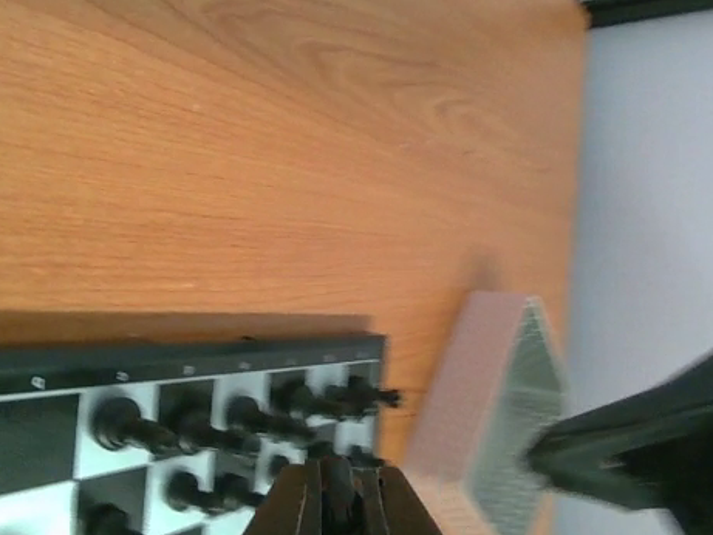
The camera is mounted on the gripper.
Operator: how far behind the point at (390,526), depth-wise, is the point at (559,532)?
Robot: roughly 71.8 cm
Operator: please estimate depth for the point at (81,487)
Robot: roughly 21.0 cm
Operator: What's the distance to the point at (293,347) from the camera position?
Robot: roughly 30.1 cm
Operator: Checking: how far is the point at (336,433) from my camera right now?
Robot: roughly 33.4 cm
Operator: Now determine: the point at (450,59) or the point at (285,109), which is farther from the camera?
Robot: the point at (450,59)
